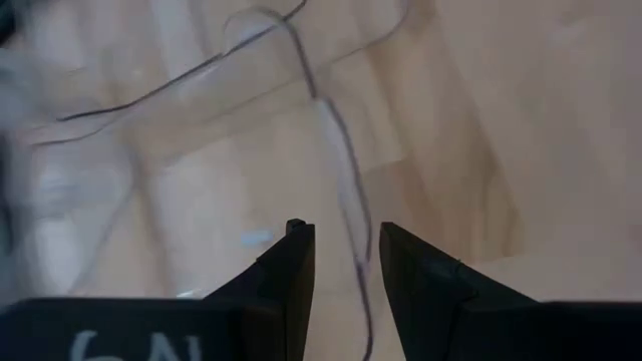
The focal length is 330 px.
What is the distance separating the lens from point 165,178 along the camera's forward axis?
32.2 cm

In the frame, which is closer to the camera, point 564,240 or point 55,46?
point 564,240

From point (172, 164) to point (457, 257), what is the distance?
26.7 cm

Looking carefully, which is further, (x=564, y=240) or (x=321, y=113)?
(x=321, y=113)

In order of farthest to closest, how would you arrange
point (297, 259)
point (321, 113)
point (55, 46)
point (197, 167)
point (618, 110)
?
point (55, 46) > point (197, 167) > point (321, 113) > point (618, 110) > point (297, 259)

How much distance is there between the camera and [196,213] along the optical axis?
1.001ft

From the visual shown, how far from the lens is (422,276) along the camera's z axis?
0.241 feet

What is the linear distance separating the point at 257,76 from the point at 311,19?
6.3 cm

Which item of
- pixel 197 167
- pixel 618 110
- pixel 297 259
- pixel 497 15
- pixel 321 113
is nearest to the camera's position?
pixel 297 259

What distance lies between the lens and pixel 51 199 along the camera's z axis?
0.42 meters

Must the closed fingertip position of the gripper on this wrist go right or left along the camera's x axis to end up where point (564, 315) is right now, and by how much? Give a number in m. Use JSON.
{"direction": "right", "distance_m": 0.018}

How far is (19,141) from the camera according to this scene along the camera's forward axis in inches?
17.65

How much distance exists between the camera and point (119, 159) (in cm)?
35.2

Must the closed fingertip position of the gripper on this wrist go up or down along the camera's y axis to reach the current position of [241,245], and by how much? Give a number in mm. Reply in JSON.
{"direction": "down", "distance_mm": 35}

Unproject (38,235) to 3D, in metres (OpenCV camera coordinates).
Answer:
(-0.385, 0.070, 0.434)

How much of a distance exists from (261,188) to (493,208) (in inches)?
6.80

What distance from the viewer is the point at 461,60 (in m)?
0.20

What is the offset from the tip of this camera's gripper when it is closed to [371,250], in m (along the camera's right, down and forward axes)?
(0.024, 0.029, 0.123)

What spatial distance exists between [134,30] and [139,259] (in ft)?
0.79

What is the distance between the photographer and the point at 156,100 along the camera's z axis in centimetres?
32.3

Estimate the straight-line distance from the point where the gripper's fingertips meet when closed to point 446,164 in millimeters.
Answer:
124

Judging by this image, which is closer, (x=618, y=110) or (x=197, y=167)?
(x=618, y=110)

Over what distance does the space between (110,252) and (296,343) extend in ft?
1.24

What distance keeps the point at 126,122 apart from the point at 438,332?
376 mm

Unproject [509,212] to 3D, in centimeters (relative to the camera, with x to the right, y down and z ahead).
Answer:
(11.2, 1.7, 19.4)

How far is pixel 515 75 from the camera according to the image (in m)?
0.19

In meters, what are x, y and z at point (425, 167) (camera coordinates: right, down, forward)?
(0.067, -0.010, 0.214)
